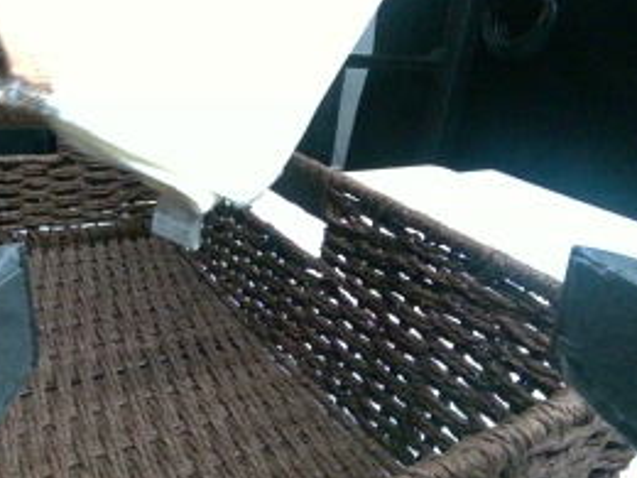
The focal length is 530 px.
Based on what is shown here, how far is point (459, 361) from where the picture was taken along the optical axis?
22.5 centimetres

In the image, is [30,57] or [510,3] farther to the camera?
[510,3]

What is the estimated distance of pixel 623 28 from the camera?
0.948m

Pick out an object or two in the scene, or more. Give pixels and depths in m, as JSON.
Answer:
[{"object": "cloth", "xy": [192, 45], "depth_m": 0.188}]

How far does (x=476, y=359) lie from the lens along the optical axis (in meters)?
0.219

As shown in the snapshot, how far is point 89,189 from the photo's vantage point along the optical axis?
0.408m

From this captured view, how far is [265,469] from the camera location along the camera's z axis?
0.240 m

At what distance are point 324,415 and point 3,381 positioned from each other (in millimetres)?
227

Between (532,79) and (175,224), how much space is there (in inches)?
41.14

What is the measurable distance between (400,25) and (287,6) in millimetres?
1128

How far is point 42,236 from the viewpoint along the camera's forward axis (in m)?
0.389

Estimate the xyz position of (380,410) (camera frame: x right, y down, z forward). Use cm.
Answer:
(2.8, 8.1, 26.0)

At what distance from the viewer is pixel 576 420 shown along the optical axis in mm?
142

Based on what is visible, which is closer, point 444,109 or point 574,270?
point 574,270

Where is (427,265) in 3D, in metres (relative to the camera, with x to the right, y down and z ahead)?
(0.045, 0.011, 0.234)

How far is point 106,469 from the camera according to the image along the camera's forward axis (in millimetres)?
221

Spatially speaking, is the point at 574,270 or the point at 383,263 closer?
the point at 574,270

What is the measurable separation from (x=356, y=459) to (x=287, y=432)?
0.113ft
